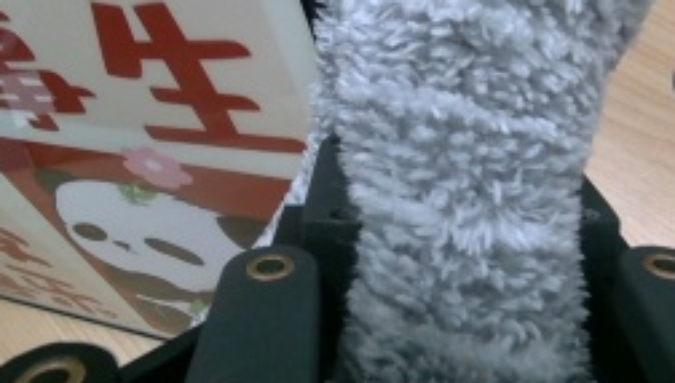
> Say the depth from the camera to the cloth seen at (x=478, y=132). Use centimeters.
around 6.9 cm
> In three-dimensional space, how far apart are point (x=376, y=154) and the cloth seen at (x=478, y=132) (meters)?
around 0.013 m
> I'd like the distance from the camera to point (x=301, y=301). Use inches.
around 2.7 in
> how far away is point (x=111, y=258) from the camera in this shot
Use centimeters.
around 24.8 cm
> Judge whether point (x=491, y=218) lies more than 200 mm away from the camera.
no
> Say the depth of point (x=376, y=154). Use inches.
around 3.0 in
